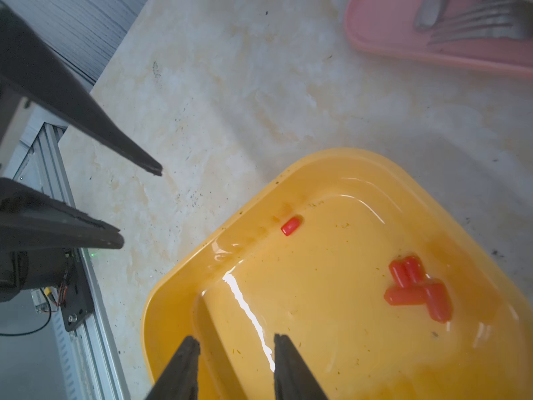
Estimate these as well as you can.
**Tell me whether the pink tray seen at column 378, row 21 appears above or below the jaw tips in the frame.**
above

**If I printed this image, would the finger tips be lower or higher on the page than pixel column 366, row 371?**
higher

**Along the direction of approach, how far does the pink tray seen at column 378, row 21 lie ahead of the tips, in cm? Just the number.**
18.4

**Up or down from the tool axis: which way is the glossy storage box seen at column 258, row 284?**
down

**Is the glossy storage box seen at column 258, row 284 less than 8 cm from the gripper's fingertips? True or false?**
false

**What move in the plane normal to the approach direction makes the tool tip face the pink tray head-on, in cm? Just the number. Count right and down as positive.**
[+12.2, -13.9]

